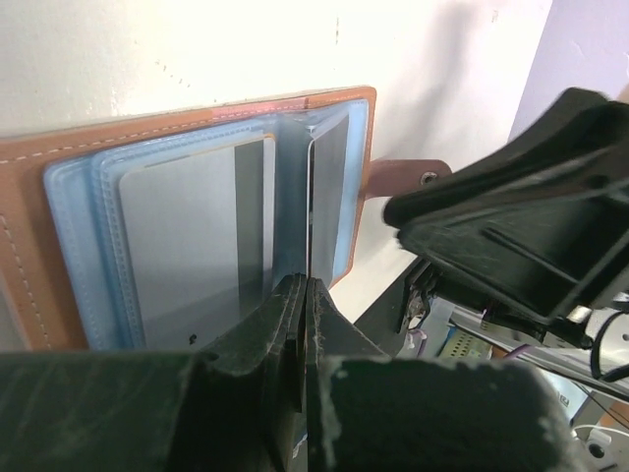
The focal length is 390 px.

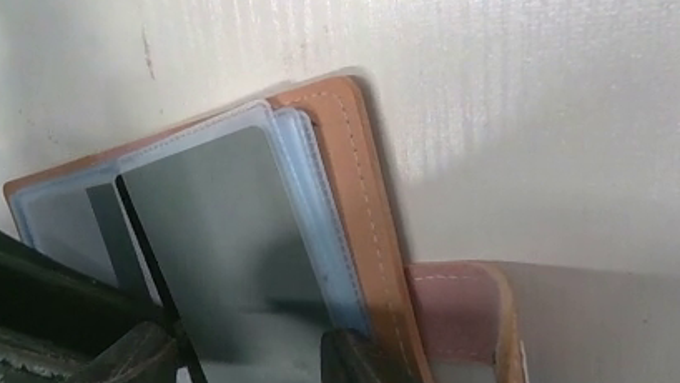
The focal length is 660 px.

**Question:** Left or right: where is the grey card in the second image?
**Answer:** left

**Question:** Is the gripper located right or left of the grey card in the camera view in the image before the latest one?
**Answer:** right

